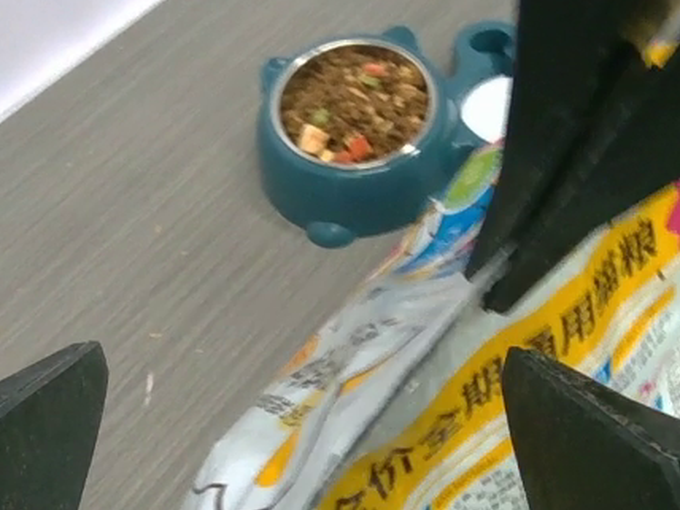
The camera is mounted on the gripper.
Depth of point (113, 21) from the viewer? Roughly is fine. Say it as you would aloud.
seven hundred five millimetres
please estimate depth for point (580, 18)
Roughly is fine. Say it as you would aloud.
one hundred one millimetres
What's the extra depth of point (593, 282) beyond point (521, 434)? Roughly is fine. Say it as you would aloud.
fifty-nine millimetres
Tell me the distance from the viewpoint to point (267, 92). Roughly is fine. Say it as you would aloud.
five hundred fourteen millimetres
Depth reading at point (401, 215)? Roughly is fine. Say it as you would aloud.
five hundred three millimetres
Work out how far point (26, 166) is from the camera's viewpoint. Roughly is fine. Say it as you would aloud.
five hundred ninety-eight millimetres
